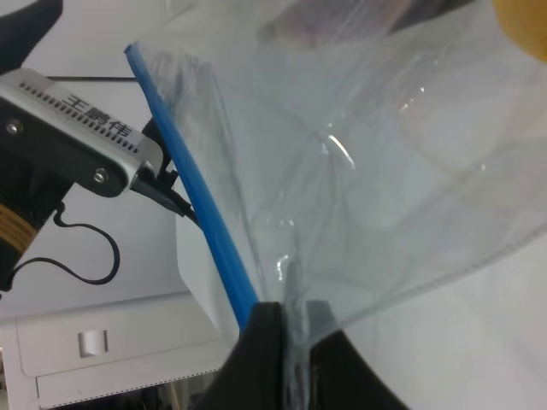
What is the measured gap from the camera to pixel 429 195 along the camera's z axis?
30.6 centimetres

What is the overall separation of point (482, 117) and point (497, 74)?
2.2 centimetres

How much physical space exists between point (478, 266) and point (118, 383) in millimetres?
1368

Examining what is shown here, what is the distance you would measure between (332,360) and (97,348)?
143.2 cm

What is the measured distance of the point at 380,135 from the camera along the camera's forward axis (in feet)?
1.120

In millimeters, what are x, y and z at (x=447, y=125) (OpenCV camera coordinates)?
(96, -45, 292)

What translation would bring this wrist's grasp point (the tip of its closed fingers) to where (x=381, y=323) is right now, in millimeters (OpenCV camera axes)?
(67, 47, 220)

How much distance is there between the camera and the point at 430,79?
0.302 meters

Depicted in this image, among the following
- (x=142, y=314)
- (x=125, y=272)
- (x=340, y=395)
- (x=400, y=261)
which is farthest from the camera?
(x=142, y=314)

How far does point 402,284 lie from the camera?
0.327m

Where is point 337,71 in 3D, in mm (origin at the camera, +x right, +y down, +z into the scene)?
(44, -97, 376)

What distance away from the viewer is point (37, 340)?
1.318 meters

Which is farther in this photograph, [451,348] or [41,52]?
[41,52]

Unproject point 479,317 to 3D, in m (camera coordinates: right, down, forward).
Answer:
(0.107, 0.058, 0.275)

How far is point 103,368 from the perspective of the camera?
4.654 ft

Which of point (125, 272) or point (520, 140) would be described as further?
point (125, 272)

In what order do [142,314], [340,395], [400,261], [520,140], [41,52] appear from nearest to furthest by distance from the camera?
[340,395] < [520,140] < [400,261] < [41,52] < [142,314]

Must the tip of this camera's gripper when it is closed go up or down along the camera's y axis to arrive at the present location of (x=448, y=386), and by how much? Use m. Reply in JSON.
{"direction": "down", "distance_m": 0.071}

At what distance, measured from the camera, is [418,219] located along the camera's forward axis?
1.031 feet

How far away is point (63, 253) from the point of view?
0.875 m

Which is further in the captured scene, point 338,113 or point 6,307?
point 6,307

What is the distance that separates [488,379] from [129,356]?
1312mm

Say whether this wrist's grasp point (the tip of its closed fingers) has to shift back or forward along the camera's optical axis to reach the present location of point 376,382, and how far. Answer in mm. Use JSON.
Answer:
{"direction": "back", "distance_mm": 35}

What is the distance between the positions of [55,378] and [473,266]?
135.4 centimetres

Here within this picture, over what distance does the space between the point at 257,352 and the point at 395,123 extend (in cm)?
26.3

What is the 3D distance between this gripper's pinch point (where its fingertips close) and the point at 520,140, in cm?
18.5

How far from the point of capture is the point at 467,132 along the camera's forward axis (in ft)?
0.919
